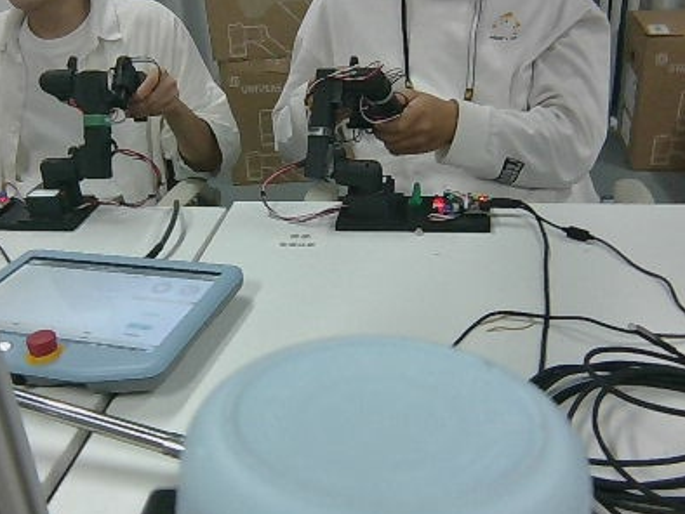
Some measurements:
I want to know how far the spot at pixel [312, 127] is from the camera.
41.5 in.
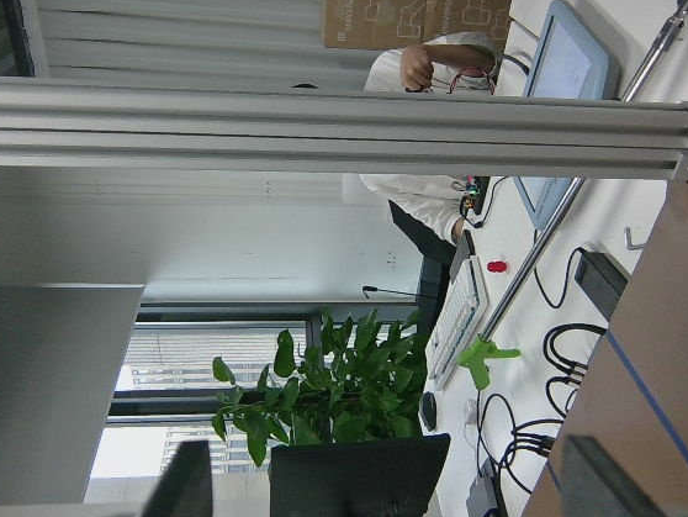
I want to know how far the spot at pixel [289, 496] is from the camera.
41.9 in.
